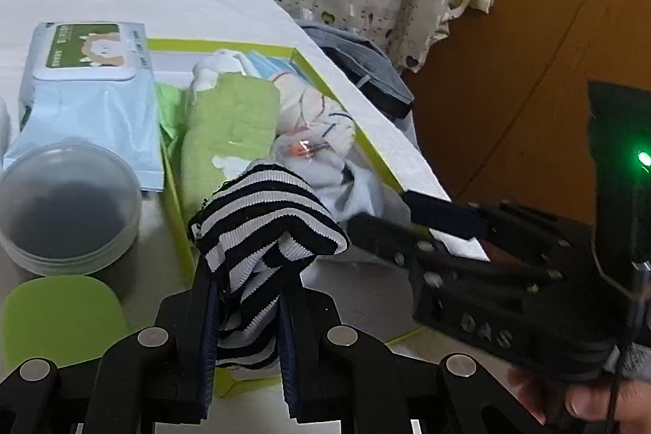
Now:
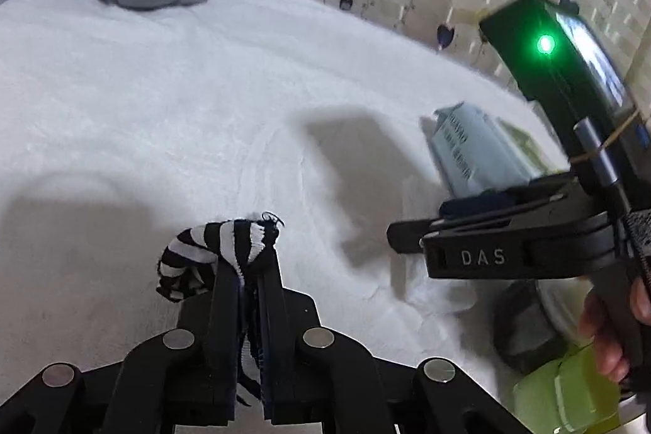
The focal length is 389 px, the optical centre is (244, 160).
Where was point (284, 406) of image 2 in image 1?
on the gripper
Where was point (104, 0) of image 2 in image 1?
out of view
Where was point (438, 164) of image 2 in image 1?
hidden
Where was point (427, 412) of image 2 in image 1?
on the gripper
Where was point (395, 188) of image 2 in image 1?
out of view
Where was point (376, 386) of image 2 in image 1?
on the gripper
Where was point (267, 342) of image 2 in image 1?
on the gripper
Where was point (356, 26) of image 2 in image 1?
out of view
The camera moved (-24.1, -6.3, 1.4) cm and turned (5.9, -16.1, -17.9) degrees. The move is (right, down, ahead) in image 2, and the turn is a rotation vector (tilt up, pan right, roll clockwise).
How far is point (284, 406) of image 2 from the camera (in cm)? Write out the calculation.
Same point in image 1: it moves with the camera, so can't triangulate
Depth ≈ 6.6 cm
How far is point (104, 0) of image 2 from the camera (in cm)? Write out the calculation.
Same point in image 1: out of view, so can't triangulate
Depth ≈ 35.6 cm
